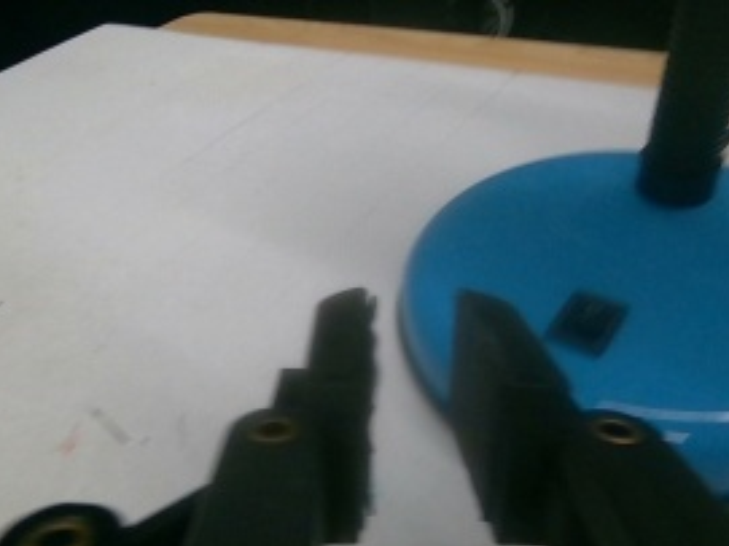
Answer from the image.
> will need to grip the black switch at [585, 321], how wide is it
Around 1.5cm
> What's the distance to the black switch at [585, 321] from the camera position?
Around 15.8cm
